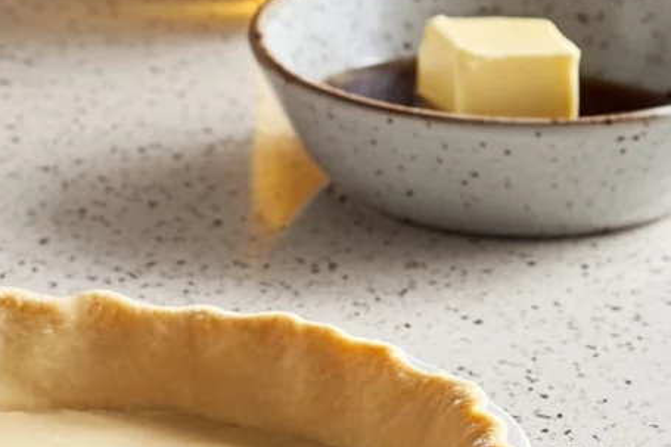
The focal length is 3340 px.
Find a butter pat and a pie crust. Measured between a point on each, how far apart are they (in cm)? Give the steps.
Butter pat: at (499, 68), depth ≈ 112.3 cm
Pie crust: at (71, 375), depth ≈ 92.6 cm
Offset in the image plane ≈ 17.6 cm
Depth offset = 112.3 − 92.6 = 19.7 cm
Total distance = √(offset in the image plane² + depth offset²) = √(17.6² + 19.7²) = 26.4 cm
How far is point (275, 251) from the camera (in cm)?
111.1
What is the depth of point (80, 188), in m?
1.165
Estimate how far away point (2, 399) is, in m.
0.921
